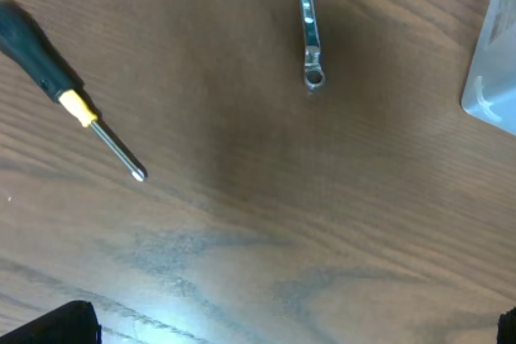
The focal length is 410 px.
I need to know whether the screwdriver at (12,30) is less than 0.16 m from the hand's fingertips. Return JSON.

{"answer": false}

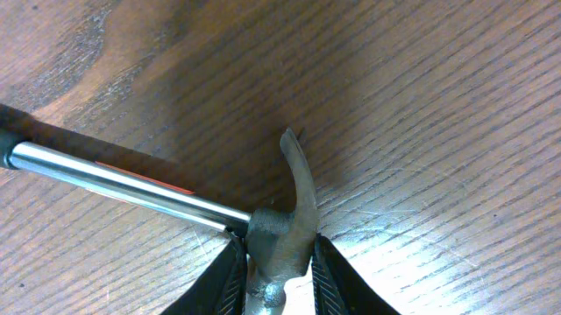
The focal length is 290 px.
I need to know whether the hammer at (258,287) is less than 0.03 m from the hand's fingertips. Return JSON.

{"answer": true}

